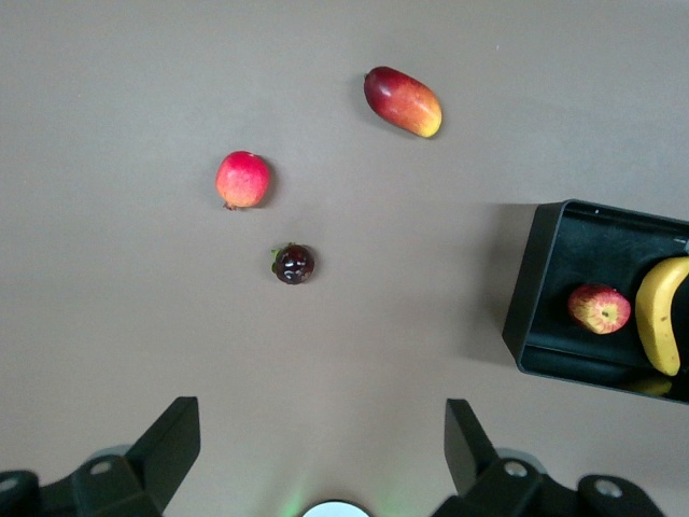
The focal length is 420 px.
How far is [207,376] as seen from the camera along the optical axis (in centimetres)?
70.8

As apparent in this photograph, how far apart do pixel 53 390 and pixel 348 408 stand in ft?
1.70

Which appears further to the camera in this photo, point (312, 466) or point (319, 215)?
point (312, 466)

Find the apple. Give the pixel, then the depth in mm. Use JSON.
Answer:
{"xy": [600, 309], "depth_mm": 586}

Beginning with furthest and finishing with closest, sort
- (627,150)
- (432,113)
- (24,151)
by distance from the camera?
(24,151) > (627,150) > (432,113)

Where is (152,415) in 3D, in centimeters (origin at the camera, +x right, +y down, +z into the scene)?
(-34.3, 26.7, 72.7)

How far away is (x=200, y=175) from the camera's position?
25.39 inches

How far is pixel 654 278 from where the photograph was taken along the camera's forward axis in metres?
0.61

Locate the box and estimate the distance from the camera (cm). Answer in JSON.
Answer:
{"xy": [530, 307], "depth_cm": 56.2}

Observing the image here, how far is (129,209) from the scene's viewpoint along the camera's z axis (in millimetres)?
661

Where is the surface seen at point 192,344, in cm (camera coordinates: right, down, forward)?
(-26.1, 13.6, 69.8)

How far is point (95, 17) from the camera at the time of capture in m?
0.61

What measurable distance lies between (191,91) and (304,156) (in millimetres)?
195

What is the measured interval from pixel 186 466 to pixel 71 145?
68.0 centimetres

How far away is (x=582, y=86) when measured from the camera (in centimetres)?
59.4

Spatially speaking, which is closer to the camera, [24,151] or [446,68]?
[446,68]

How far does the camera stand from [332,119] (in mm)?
620

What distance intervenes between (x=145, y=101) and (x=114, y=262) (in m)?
0.26

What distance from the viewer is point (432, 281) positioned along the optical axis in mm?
658
